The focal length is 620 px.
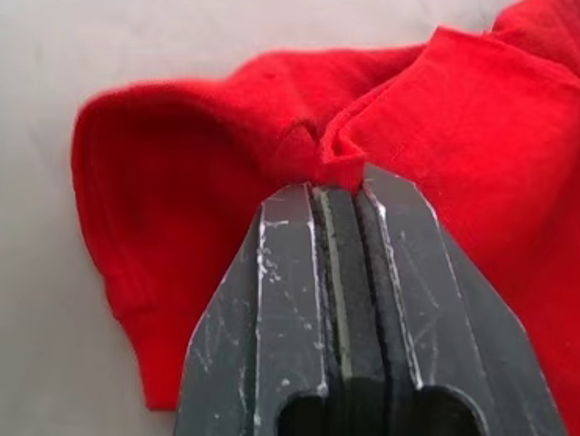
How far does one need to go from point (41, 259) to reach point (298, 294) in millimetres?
70

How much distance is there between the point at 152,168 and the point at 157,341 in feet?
0.11

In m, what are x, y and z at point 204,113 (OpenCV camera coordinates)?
(-0.015, -0.018, 0.105)

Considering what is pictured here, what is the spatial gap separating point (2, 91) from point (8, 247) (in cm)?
4.0

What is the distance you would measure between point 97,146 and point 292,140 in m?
0.04

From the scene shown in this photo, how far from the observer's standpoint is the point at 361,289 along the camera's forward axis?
2.65 inches

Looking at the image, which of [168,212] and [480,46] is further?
[480,46]

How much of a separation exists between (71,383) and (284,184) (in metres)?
0.05

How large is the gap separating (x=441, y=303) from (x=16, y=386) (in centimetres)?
7.6

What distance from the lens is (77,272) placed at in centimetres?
11.6

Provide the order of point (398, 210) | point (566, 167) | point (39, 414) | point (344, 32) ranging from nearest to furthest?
point (398, 210) < point (39, 414) < point (566, 167) < point (344, 32)

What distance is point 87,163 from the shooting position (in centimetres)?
11.8

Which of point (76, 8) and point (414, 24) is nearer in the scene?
point (76, 8)

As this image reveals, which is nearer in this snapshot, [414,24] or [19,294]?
[19,294]

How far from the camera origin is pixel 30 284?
4.44 inches

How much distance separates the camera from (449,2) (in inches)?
8.79

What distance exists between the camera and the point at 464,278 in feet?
0.22

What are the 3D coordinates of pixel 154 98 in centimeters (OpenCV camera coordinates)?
(-2.4, -2.1, 10.6)

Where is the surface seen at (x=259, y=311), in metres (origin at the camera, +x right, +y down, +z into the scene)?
(-0.003, 0.009, 0.063)

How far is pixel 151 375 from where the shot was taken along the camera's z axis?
11.1cm

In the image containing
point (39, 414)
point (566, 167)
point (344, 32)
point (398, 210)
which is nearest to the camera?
point (398, 210)

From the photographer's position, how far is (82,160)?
0.389 feet

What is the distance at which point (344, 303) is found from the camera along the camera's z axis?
6.6 cm
